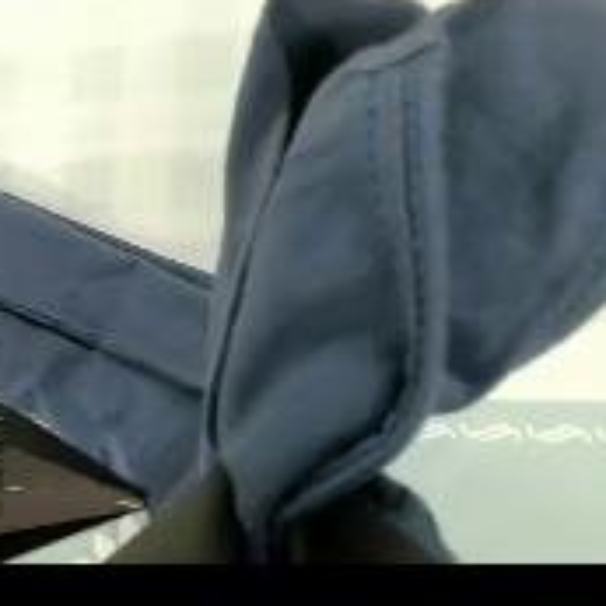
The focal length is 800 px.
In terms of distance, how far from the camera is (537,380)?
1.449ft

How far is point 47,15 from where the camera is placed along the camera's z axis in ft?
1.802

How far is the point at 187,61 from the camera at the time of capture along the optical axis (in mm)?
517

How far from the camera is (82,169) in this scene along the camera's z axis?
0.526 metres

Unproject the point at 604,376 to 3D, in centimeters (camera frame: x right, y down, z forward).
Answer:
(15.9, 3.9, 43.4)

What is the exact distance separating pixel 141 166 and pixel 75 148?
0.052 metres

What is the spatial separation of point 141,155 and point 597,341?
29.6 cm

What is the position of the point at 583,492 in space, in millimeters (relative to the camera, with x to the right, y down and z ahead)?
(147, 99, 429)

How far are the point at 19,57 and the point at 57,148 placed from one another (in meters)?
0.076

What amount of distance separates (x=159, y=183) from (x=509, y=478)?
27.5 centimetres

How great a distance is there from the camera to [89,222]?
1.701 ft

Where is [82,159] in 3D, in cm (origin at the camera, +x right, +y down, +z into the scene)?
(-14.6, -9.5, 52.7)

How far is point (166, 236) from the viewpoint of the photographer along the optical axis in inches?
19.81

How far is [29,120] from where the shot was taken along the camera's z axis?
1.775 feet

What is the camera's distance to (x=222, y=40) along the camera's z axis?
51.3 cm

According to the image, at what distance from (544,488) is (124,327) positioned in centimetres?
24.3

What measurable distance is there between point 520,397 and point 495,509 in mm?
62

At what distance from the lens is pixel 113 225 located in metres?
0.514
